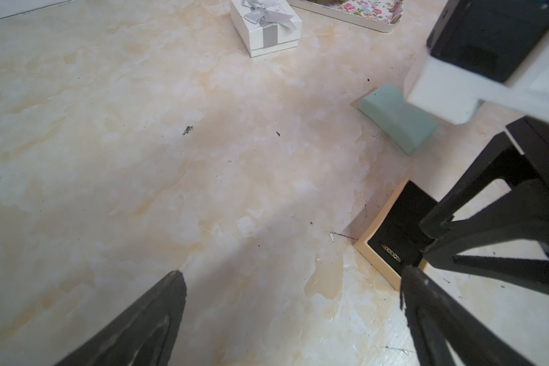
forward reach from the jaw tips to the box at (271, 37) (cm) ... 26.6
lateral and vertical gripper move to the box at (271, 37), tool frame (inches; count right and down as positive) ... [-1.0, -3.3]
